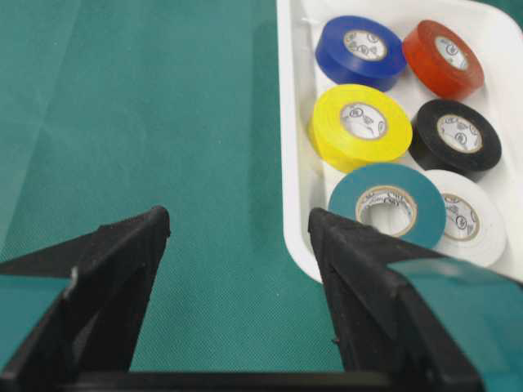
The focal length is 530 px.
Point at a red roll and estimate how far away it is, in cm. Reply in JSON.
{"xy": [438, 56], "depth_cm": 42.4}
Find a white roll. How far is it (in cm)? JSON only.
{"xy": [475, 237], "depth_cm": 34.9}
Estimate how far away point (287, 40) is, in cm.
38.5
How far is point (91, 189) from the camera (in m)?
0.330
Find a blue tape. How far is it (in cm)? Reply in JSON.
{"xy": [365, 64], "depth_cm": 41.8}
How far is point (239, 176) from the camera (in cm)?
36.0
